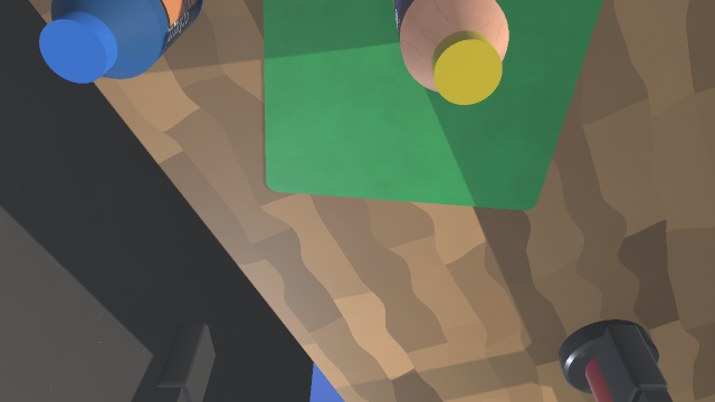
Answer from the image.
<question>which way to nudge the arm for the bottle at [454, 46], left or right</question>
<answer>right</answer>
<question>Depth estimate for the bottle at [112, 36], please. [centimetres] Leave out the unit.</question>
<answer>25.3</answer>
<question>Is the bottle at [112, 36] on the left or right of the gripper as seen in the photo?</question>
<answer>left</answer>
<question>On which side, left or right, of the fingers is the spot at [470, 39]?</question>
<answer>right</answer>
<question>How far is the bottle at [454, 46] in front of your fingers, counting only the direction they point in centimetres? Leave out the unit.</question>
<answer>13.2</answer>
